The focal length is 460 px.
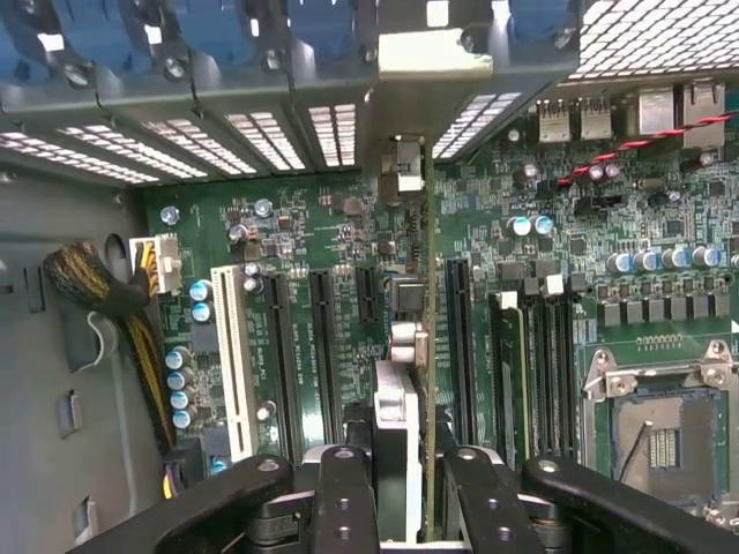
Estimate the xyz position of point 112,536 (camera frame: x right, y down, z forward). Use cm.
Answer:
(-4.3, 4.2, 7.5)

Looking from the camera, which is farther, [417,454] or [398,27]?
[417,454]

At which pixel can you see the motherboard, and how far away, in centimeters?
(290, 231), 20.6 centimeters

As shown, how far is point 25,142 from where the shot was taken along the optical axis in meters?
0.115

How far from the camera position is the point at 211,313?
201mm

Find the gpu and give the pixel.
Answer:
[427, 347]

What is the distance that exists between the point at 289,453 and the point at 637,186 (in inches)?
8.00

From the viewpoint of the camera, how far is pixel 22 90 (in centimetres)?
9.3

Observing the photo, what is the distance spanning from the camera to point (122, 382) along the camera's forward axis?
186 mm

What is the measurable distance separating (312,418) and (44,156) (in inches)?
5.74

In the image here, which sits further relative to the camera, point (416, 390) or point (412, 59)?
point (416, 390)

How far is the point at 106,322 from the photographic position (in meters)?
0.164

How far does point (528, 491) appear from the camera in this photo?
3.85 inches

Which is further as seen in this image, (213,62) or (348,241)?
(348,241)

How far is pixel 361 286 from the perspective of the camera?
201 mm

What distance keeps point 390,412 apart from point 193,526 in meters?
0.057

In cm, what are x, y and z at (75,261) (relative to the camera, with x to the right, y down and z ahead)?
(-9.0, -0.6, 13.8)

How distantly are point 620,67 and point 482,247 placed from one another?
0.283 feet

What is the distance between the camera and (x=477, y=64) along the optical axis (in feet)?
0.305
